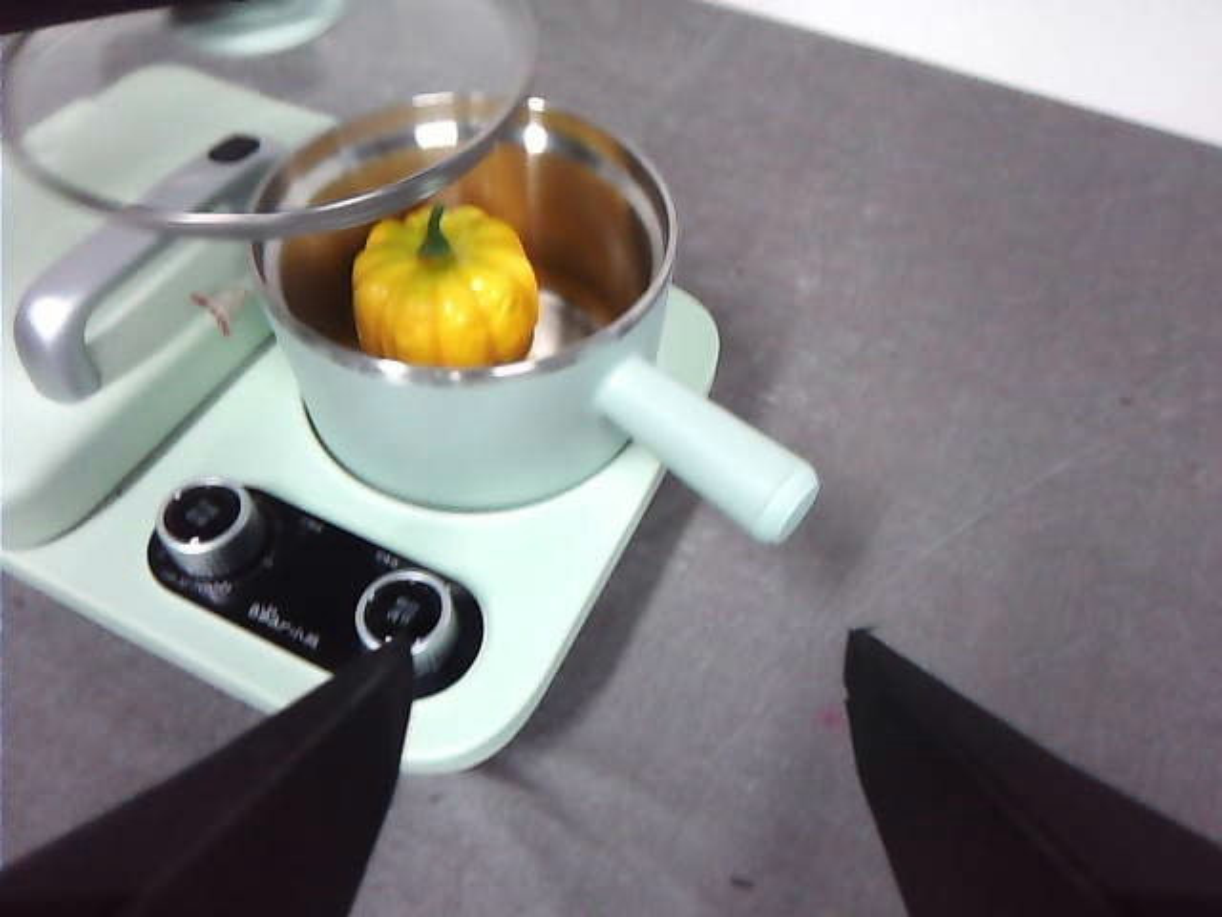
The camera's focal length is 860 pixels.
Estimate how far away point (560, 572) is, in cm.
33.2
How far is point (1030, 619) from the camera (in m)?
0.394
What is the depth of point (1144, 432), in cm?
46.4
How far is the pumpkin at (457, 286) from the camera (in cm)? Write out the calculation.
Physical size: about 7.7 cm
Edge pixels: (352, 286), (539, 286)
Size in pixels = 539 - 352 = 187 px
Depth = focal length * physical size / size in pixels = 860 * 7.7 / 187 = 35.4 cm
